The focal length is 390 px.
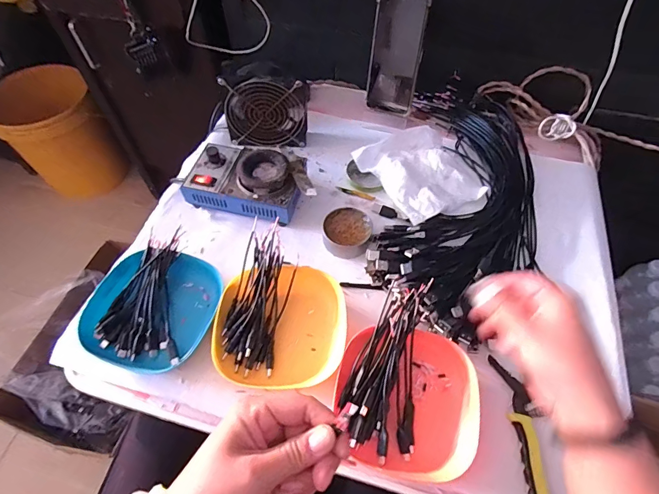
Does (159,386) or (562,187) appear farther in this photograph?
(562,187)

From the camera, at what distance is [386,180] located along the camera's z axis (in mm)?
553

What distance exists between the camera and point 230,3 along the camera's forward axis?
2.137ft

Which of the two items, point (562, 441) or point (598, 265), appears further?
point (598, 265)

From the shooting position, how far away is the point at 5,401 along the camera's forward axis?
66.7cm

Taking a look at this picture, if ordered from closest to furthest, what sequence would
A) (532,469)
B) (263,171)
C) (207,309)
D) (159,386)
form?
(532,469)
(159,386)
(207,309)
(263,171)

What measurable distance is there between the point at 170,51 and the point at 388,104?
1.466 feet

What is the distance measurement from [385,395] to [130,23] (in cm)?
74.3

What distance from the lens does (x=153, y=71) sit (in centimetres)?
78.2

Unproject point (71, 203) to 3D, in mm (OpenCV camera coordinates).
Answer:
(-816, -138, 1228)

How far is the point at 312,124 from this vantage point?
0.637 metres

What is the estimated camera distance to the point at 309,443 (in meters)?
0.258

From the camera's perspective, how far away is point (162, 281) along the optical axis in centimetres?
46.0

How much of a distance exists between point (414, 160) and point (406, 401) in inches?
13.54

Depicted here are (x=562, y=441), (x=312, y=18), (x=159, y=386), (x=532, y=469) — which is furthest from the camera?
(x=312, y=18)

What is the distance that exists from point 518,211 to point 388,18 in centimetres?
33.8

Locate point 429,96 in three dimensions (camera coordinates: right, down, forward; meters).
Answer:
(0.174, -0.261, 0.674)

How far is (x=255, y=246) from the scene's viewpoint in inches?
18.22

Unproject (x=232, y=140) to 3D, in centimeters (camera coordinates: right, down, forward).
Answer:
(-15.3, -16.9, 61.2)

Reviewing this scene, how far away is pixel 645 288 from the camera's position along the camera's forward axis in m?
0.820

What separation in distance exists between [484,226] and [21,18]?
43.20 inches
